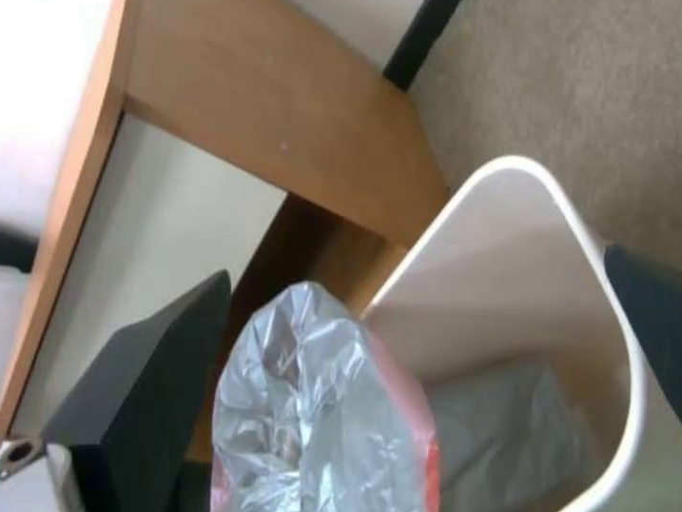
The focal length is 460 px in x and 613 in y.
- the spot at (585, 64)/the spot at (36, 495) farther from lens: spot at (585, 64)
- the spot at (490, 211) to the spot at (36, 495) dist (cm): 25.0
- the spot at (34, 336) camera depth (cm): 46.0
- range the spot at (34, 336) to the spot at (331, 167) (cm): 30.6
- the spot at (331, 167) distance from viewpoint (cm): 50.4
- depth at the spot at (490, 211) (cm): 27.7
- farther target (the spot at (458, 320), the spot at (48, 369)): spot at (48, 369)
